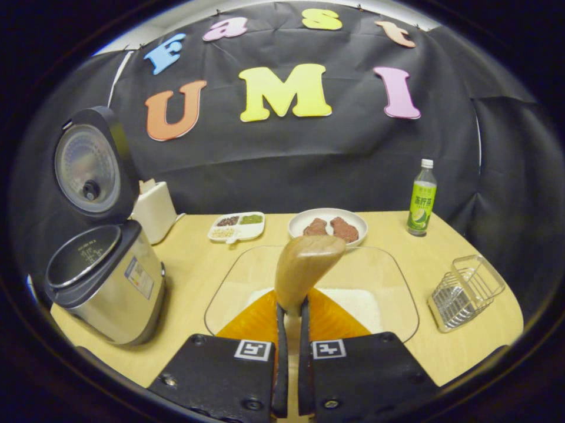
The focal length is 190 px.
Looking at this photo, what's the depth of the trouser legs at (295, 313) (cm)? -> not in view
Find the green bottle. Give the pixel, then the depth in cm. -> (422, 199), 38.1 cm
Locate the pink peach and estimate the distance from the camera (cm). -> not in frame
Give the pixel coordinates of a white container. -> (153, 208)
